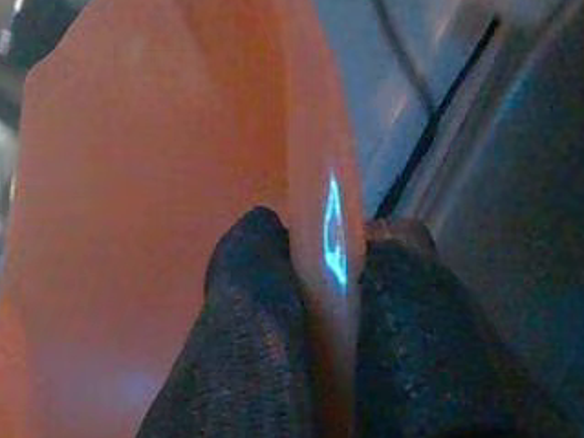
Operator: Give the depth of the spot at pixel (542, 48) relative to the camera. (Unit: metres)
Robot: 0.462 metres
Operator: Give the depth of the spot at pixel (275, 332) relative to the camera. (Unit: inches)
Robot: 2.7 inches
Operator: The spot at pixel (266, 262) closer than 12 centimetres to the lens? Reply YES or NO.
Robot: YES
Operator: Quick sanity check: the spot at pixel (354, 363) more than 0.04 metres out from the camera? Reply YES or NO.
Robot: YES
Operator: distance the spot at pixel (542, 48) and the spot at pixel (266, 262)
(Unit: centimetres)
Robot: 43.0 centimetres
